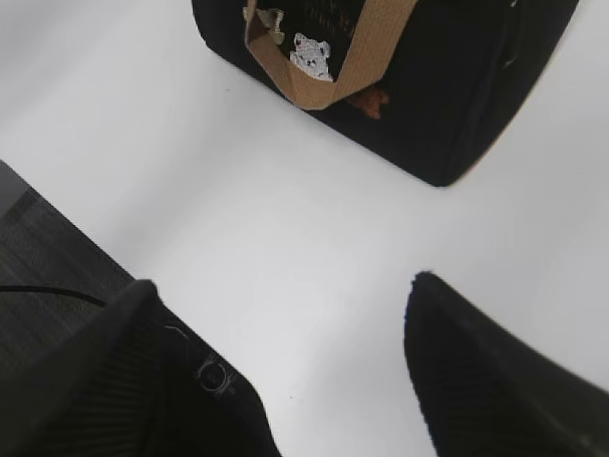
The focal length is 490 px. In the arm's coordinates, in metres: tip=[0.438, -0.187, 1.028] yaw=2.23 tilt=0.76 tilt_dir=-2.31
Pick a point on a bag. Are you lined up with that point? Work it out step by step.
Bag: at (369, 20)
Where the gripper would land if it went straight down: (336, 355)
Error right in the image ≈ 0.034 m
Error up in the image ≈ 0.185 m
Image right, in the arm's axes = (cos(yaw), sin(yaw)) = (cos(2.23), sin(2.23)) = (-0.612, 0.790)
Image up, in the arm's axes = (-sin(yaw), cos(yaw)) = (-0.790, -0.612)
Move = error right × image right + error up × image up = 0.034 × (-0.612, 0.790) + 0.185 × (-0.790, -0.612) = (-0.167, -0.086) m
Target = tip + move = (0.438, -0.187) + (-0.167, -0.086) = (0.271, -0.273) m
Distance to move = √((-0.167)² + (-0.086)²) = 0.188 m
Lined up (within 0.02 m)? 0.188 ≥ 0.02, so no
